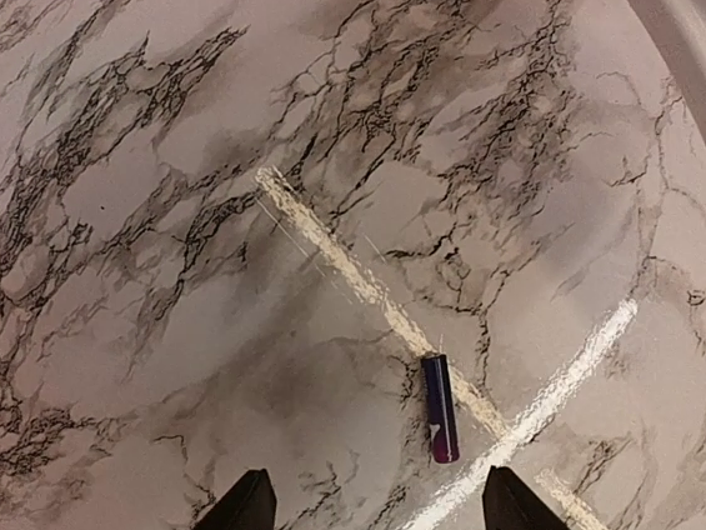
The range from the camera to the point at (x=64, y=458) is 15.9 cm.
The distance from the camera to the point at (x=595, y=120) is 17.4 cm.
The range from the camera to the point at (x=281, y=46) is 18.3 cm.
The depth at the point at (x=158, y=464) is 15.8 cm.
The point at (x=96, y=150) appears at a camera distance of 17.9 cm.
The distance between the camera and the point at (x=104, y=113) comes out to 18.2 cm.
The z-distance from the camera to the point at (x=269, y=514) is 9.1 cm.
